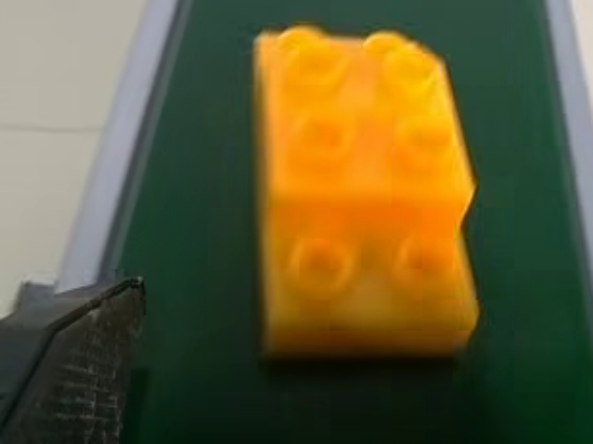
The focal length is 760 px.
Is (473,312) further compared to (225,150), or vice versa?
(225,150)

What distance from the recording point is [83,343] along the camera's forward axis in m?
0.083

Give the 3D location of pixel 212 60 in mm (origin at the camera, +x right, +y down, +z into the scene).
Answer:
(-16, -31, 148)

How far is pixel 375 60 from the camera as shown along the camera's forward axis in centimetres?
11.7

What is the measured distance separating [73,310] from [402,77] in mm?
59

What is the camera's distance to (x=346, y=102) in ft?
0.367

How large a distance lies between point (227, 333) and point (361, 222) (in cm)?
2.6

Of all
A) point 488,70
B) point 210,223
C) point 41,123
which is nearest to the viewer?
point 210,223

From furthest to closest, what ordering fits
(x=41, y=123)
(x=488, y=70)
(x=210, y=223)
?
(x=41, y=123) > (x=488, y=70) > (x=210, y=223)

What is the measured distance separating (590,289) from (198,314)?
0.206ft

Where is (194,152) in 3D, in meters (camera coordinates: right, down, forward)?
(-0.017, -0.012, 0.134)

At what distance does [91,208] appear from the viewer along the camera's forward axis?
4.86 inches

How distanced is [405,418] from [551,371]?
25 mm

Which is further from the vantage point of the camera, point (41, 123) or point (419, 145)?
point (41, 123)

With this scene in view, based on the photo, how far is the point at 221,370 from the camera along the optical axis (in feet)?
0.351

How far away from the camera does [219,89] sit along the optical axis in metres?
0.143

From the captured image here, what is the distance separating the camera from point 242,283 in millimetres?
119

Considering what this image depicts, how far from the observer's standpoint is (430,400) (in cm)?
10.7

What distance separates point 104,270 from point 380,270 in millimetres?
42

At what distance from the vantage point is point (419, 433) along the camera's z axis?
0.339 feet

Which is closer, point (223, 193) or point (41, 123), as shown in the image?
point (223, 193)

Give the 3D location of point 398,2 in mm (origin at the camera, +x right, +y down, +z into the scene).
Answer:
(22, -47, 164)
